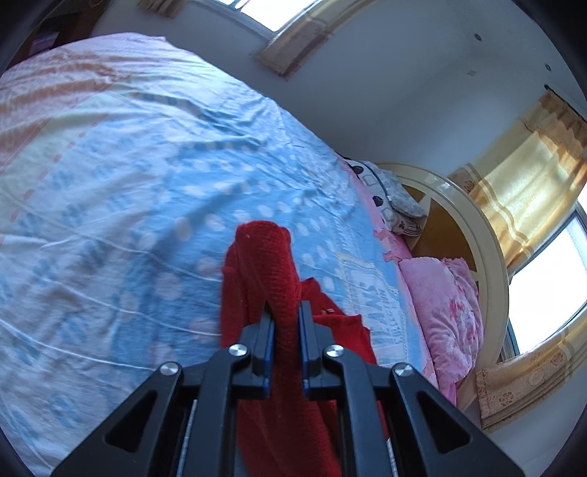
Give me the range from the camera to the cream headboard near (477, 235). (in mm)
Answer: 925 mm.
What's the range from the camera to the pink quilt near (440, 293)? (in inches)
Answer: 29.1 in.
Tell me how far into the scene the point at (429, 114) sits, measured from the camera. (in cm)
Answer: 137.1 cm.
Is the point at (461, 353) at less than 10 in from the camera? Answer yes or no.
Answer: No.
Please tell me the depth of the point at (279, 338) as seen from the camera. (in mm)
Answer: 97 mm.
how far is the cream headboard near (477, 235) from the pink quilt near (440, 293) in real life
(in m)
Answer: 0.555 m.
